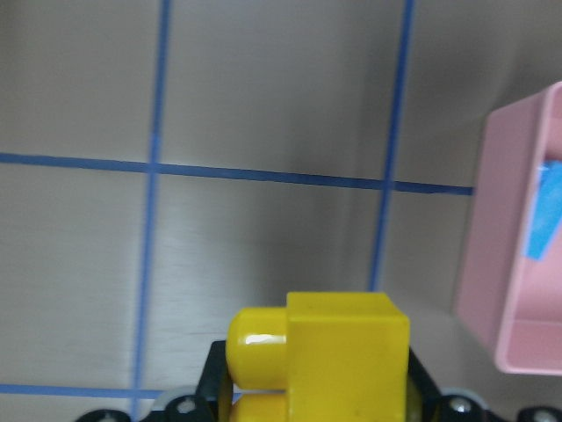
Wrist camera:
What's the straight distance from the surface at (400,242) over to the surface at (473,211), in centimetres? The surface at (400,242) and the surface at (473,211) sit about 8.2 cm from each other.
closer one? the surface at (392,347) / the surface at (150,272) Between the surface at (150,272) and the surface at (392,347), the nearer to the camera turns out to be the surface at (392,347).
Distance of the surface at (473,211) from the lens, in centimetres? The distance from the camera to the surface at (473,211) is 43.0 cm.
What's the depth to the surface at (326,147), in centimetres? From the lens, the surface at (326,147) is about 42.0 cm away.
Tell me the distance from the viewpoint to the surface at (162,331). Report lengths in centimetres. From where the picture was taken, the surface at (162,331) is about 43.0 cm away.
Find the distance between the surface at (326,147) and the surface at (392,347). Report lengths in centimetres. Between the surface at (326,147) and the surface at (392,347), the distance is 31.4 cm.
